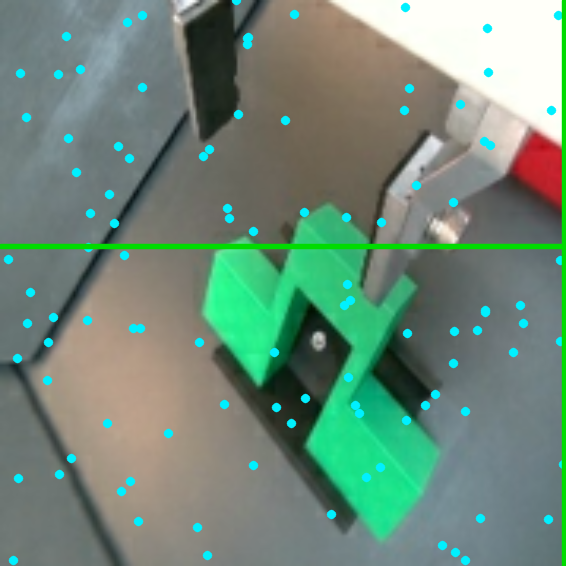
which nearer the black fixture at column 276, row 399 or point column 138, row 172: the black fixture at column 276, row 399
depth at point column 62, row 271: 35 cm
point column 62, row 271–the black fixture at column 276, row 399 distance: 22 cm
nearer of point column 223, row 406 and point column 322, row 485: point column 322, row 485
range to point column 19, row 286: 34 cm
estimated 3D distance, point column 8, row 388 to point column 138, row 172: 19 cm
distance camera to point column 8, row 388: 35 cm
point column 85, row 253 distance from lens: 35 cm
